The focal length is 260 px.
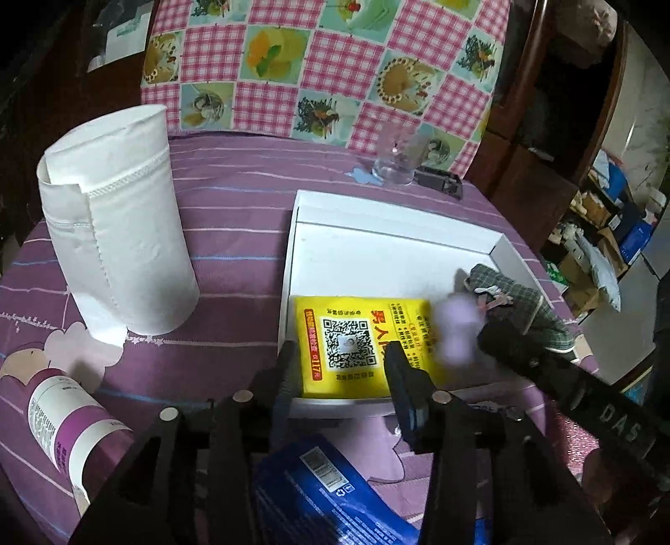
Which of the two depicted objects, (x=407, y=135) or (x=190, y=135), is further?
(x=190, y=135)

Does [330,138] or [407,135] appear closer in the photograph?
[407,135]

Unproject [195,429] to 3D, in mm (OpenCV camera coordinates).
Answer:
(-46, 47, 62)

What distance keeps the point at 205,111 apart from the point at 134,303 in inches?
18.23

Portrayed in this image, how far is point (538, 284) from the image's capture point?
22.5 cm

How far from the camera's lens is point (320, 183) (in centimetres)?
34.3

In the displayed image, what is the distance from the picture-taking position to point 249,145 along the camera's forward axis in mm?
403

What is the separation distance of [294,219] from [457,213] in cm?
30.0

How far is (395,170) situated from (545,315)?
0.308m

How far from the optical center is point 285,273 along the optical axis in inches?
6.22

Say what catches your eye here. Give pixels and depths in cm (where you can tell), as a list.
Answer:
- yellow tissue pack (356, 344): 14.9 cm
- white paper roll (117, 222)
- purple-labelled bottle (63, 424)
- white tray (394, 218): 26.5 cm
- blue packet (331, 491): 10.6 cm

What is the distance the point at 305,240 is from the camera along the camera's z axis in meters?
0.244

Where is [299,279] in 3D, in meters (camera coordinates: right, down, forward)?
(-0.034, -0.001, 0.208)

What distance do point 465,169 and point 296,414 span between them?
623mm

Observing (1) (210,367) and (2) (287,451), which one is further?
(1) (210,367)

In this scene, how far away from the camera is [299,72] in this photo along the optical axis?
0.343 metres

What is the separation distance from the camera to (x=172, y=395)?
0.405 feet

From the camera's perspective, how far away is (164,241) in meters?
0.117
